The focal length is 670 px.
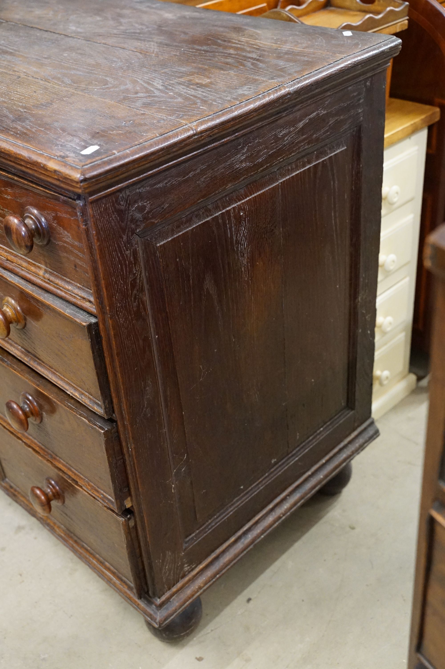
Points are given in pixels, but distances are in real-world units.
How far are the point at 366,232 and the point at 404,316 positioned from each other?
0.52 metres

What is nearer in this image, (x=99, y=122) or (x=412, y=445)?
(x=99, y=122)

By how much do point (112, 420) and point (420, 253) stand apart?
3.08 ft

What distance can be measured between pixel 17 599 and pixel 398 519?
76 cm

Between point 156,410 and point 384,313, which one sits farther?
point 384,313

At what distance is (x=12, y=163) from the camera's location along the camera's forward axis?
29.1 inches

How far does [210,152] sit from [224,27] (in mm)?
393

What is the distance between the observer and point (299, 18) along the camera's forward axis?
1361 millimetres

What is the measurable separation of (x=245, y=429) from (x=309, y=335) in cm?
18

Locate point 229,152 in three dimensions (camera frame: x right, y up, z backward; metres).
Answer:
(0.01, 0.22, -0.81)

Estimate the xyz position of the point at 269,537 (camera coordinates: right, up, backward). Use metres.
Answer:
(0.09, -0.41, -1.35)

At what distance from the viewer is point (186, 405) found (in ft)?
3.02

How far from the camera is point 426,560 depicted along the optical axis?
64 centimetres

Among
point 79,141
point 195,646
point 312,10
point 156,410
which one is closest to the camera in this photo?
point 79,141

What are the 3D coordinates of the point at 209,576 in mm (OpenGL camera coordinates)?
(-21, -385, -1059)

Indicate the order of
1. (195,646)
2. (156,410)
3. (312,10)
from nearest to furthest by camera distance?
(156,410) → (195,646) → (312,10)

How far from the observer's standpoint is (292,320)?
3.39 feet

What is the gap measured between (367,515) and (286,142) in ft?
2.70

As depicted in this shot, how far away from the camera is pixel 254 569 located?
4.20 ft

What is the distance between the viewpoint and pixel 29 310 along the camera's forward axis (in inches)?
35.5

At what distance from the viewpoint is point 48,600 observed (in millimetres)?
1254

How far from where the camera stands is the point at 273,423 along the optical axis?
1.09 meters
